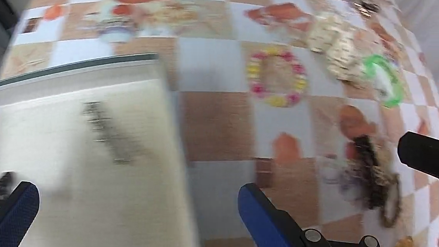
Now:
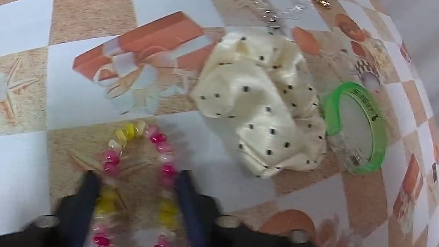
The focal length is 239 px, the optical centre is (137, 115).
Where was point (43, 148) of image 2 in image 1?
[237, 48]
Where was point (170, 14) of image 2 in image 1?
[287, 3]
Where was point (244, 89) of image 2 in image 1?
[335, 31]
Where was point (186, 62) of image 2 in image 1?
[298, 26]
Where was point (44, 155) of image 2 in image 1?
[238, 51]
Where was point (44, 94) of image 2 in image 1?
[232, 24]
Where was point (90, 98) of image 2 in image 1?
[258, 31]
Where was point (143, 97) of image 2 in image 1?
[282, 36]
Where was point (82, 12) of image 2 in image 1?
out of view
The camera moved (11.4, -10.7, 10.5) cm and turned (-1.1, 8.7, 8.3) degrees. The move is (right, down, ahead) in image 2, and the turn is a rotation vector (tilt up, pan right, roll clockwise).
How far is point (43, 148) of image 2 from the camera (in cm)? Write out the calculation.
In image 1: (237, 48)
Lens distortion: too large to triangulate
Depth by eye ≈ 13.4 cm
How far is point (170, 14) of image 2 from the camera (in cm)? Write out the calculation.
In image 1: (287, 3)
Lens distortion: too large to triangulate
Depth by eye ≈ 17.0 cm
